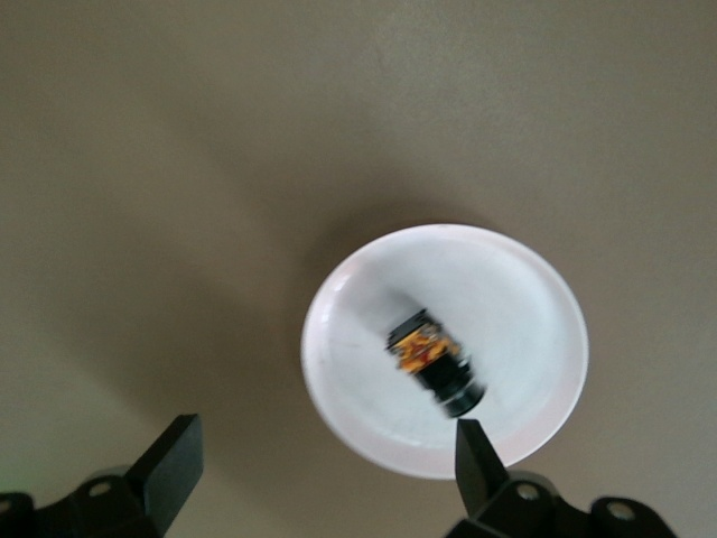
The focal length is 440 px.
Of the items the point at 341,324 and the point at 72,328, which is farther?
the point at 72,328

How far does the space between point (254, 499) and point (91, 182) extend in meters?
0.279

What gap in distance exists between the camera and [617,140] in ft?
0.833

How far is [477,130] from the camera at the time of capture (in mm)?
262

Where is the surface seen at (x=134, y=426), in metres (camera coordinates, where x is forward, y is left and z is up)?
(0.355, 0.187, -0.129)

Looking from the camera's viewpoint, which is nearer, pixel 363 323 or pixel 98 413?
pixel 363 323

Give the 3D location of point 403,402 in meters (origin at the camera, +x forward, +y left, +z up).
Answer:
(0.313, -0.031, -0.095)

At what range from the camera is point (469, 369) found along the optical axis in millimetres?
275

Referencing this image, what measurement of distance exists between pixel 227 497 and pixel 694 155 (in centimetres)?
41.7

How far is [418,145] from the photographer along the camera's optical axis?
0.881 ft

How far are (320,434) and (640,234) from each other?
0.262 m

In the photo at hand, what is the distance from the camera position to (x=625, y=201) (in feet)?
0.861

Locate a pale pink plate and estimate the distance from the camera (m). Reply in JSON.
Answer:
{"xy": [514, 303], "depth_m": 0.282}

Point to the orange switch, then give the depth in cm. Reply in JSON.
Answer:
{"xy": [431, 361], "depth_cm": 27.3}

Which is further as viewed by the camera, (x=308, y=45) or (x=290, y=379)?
(x=290, y=379)

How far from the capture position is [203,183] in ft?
0.958

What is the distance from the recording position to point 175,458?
12.7cm

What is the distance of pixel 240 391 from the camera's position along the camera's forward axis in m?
0.334

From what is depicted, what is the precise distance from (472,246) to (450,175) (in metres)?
0.046
